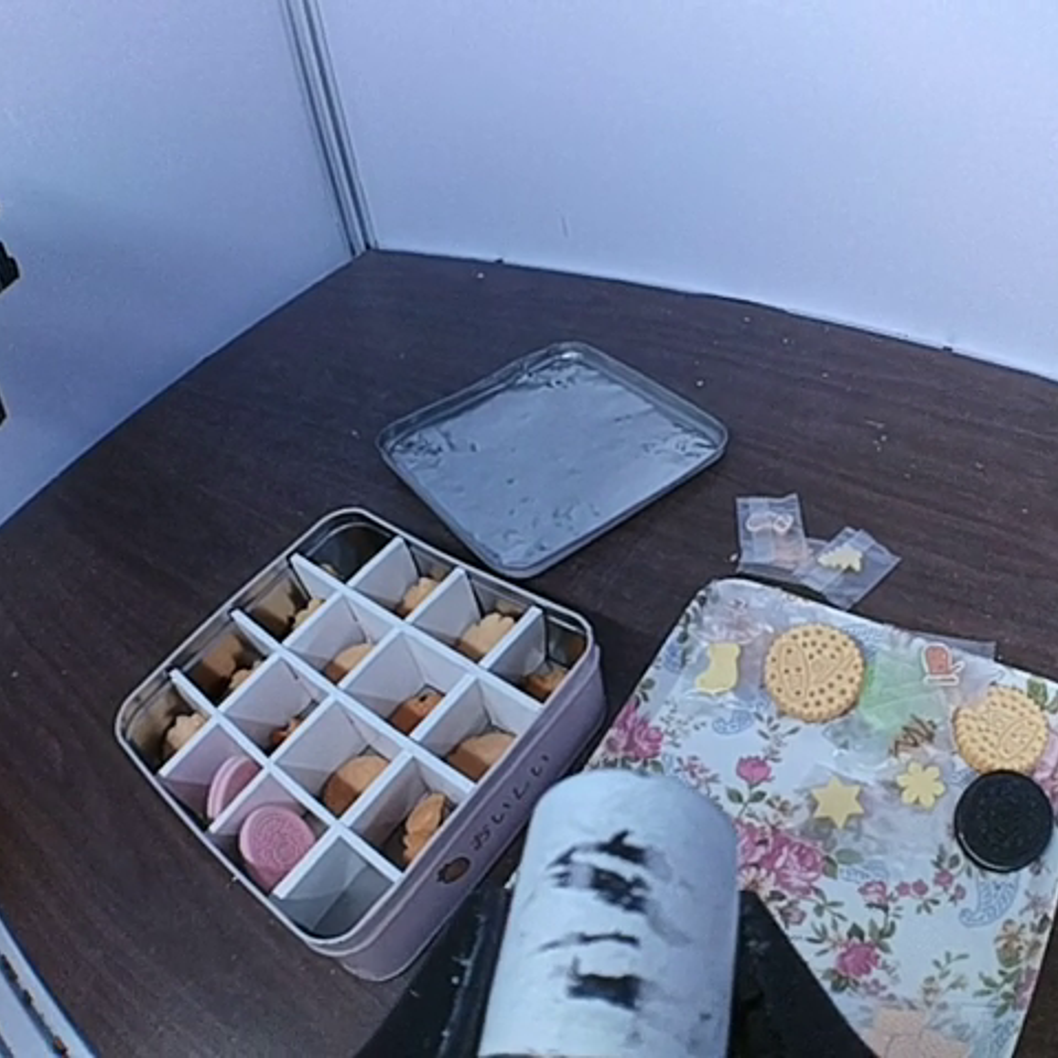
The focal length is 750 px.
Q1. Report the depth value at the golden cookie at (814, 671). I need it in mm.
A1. About 336 millimetres from the camera.

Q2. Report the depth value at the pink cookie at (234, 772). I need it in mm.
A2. About 294 millimetres from the camera.

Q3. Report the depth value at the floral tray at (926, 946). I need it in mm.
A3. About 250 millimetres from the camera.

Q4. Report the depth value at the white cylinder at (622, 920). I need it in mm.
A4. About 67 millimetres from the camera.

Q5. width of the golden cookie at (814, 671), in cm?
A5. roughly 4.6 centimetres

